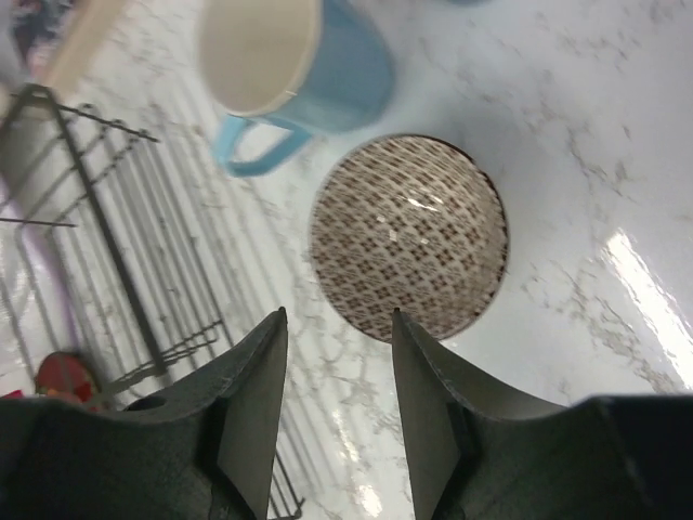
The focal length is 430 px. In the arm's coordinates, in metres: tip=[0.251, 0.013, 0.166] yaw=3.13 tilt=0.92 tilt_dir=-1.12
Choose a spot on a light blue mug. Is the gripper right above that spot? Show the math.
Light blue mug: at (301, 67)
Where the gripper would land: (426, 288)
Error right in the picture ≈ -0.042 m
Error up in the picture ≈ 0.108 m
Picture right, in the arm's axes = (cos(yaw), sin(yaw)) = (cos(3.13), sin(3.13)) = (-1.000, 0.012)
Picture up, in the arm's axes = (-sin(yaw), cos(yaw)) = (-0.012, -1.000)
Move = error right × picture right + error up × picture up = -0.042 × (-1.000, 0.012) + 0.108 × (-0.012, -1.000) = (0.041, -0.109) m
New position = tip + move = (0.251, 0.013) + (0.041, -0.109) = (0.292, -0.096) m
Distance to move = √(0.041² + (-0.109)²) = 0.116 m
Lined up (within 0.02 m)? 0.116 ≥ 0.02, so no
